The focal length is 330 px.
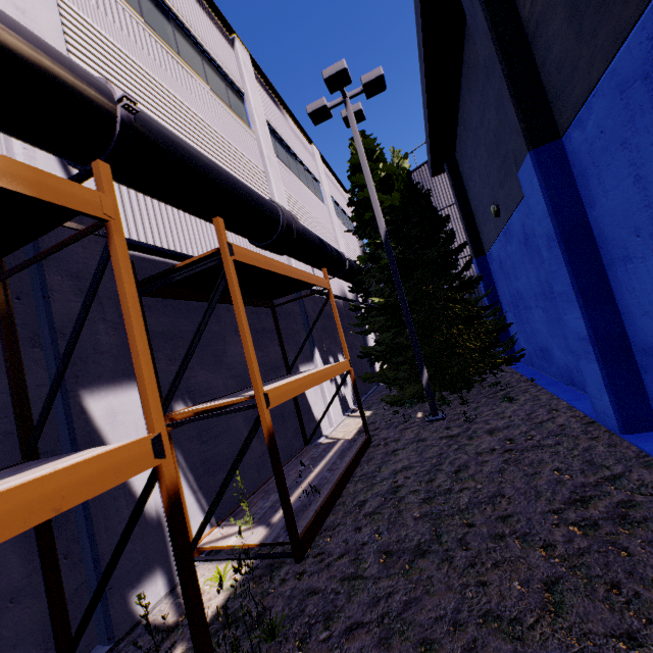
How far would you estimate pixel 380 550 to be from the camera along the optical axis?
13.4ft

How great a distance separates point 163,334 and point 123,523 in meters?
2.83

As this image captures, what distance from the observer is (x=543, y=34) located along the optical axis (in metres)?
5.20

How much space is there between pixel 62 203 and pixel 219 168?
3.64 meters

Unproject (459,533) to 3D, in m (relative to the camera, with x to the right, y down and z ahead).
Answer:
(1.64, 2.55, 4.02)

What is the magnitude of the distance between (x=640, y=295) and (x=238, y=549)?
23.0ft

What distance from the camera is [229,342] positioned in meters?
7.28

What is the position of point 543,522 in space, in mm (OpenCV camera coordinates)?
(2536, 2297, 3818)

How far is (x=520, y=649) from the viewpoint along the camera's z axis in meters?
2.49

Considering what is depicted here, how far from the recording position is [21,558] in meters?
3.25

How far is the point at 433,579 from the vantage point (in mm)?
3404

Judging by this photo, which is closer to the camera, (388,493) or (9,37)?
(9,37)

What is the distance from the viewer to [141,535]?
164 inches

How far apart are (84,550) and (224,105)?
38.2ft

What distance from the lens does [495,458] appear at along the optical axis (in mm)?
5785

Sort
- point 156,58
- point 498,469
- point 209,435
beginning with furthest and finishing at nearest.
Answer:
point 156,58 → point 209,435 → point 498,469

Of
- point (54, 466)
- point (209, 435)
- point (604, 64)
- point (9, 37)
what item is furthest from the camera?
point (209, 435)

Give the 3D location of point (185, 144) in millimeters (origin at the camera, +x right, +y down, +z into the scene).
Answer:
(-2156, -2778, 4980)

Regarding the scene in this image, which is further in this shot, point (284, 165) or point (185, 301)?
point (284, 165)

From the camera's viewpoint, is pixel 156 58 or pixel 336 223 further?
pixel 336 223

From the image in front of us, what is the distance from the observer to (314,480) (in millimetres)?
6391

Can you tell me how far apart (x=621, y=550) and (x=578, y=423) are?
3.80m

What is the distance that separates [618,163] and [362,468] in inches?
258
